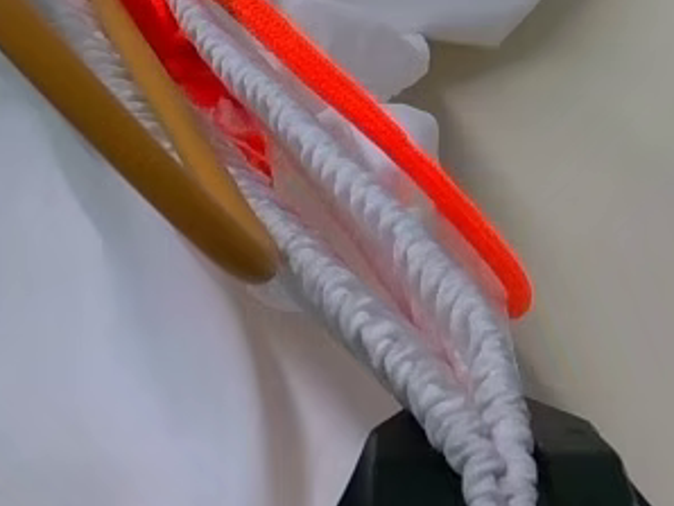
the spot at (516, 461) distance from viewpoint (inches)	2.7
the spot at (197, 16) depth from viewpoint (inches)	4.4
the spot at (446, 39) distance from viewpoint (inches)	10.1
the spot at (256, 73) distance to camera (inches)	4.0
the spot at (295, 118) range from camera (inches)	3.9
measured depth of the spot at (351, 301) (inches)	3.2
